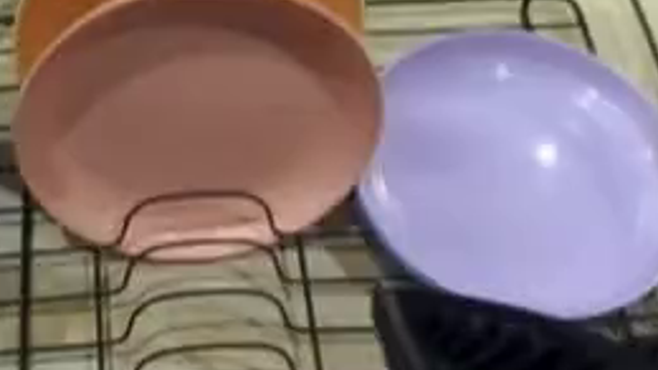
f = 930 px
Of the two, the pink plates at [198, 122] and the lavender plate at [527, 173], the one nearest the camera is the pink plates.
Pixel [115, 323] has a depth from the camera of 47.5 cm.
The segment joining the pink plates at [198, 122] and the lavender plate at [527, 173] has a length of 18.9 cm.
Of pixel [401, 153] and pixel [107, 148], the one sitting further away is pixel [401, 153].
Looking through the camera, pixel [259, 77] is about 44.3 cm away.
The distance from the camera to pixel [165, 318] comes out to 48.2 cm.
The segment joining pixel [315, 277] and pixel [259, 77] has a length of 12.3 cm.
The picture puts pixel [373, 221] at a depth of 47.1 cm.
